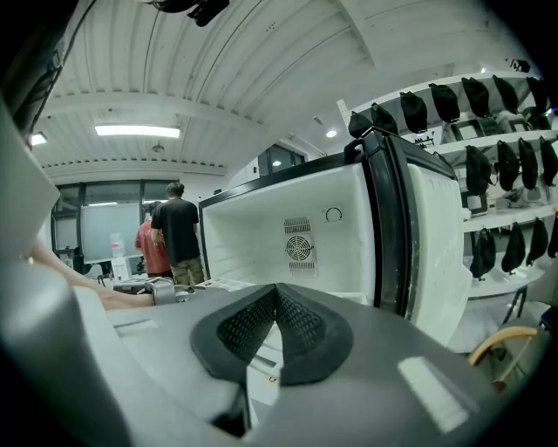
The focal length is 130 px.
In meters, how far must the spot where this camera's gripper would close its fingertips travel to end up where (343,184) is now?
0.23

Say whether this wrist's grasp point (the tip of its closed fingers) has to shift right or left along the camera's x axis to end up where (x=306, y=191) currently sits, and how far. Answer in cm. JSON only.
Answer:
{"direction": "right", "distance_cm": 7.1}

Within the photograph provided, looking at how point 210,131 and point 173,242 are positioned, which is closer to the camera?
point 173,242

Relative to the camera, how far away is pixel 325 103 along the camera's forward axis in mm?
1594

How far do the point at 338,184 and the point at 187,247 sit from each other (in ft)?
4.47

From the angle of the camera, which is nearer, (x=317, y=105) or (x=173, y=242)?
(x=173, y=242)

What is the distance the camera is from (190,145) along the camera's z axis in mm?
2398

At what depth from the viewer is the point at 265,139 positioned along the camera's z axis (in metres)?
2.51

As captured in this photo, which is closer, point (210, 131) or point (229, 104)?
point (229, 104)

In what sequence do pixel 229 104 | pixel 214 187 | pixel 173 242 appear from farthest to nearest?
pixel 214 187
pixel 229 104
pixel 173 242

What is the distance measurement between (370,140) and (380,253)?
6.35 inches

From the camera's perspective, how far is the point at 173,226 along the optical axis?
1.03m

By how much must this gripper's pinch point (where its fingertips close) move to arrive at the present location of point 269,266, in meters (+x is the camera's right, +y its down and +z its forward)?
(-0.023, 0.137, 0.421)

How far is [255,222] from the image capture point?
563 mm

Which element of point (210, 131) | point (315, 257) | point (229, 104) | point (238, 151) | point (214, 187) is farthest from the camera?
point (214, 187)

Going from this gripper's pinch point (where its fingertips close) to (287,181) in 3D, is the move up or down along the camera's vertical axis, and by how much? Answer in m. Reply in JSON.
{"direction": "up", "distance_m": 0.127}

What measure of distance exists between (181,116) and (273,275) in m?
2.73

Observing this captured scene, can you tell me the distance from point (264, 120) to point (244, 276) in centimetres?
271.9

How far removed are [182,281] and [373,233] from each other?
1.51 metres

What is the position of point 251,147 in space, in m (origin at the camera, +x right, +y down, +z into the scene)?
(-0.599, -1.707, 2.836)

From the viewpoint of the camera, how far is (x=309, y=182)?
23.2 centimetres

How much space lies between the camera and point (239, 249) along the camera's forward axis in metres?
0.48

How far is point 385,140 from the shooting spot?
0.398 ft

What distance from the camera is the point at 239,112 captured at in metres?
1.85

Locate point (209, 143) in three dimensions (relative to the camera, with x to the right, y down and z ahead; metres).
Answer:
(-1.513, -1.732, 2.528)

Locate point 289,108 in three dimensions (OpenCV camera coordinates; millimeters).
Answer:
(209, -1954, 1890)

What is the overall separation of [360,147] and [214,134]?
119.32 inches
